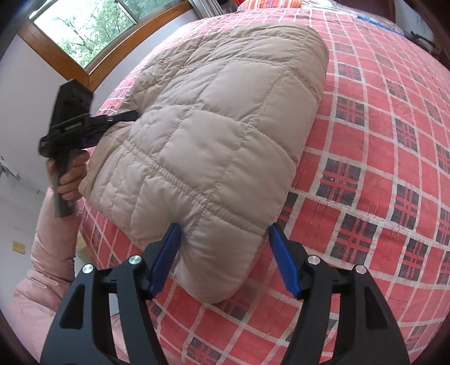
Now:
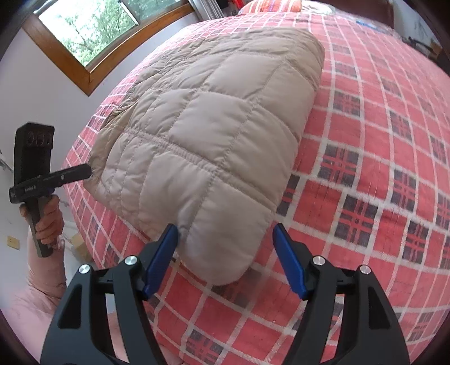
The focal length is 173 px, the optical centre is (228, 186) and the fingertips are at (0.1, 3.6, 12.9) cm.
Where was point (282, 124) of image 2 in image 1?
[278, 149]
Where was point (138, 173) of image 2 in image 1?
[130, 194]
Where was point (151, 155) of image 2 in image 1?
[142, 177]
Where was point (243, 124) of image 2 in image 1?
[236, 152]
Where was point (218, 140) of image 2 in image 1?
[208, 170]
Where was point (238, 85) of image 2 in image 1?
[233, 103]
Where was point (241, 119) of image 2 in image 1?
[234, 146]
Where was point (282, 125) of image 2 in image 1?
[279, 149]
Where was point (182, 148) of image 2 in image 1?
[173, 175]
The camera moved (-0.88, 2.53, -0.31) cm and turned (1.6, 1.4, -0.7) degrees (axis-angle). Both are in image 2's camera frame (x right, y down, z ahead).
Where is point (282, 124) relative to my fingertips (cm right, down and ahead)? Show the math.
Same point in image 1: (278, 149)
Lens distortion: too large to triangulate
Depth ≈ 12.2 cm
Right of the camera ≈ 4.1 cm
Down from the camera ≈ -4.7 cm
From the fingertips = (right, down, depth) - fingertips = (4.1, -4.7, 12.2) - (0.1, 3.6, 12.9) = (4.0, -8.3, -0.7) cm
If I closed now, would that point be between the fingertips? no
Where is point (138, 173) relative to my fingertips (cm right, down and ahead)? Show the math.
Same point in image 1: (130, 194)
Lens distortion: too large to triangulate
Depth ≈ 13.7 cm
Right of the camera ≈ -7.9 cm
Down from the camera ≈ -1.1 cm
From the fingertips = (right, down, depth) - fingertips = (-7.9, -1.1, 13.7) - (0.1, 3.6, 12.9) = (-8.0, -4.7, 0.8) cm
If I closed now, would that point be between the fingertips? no
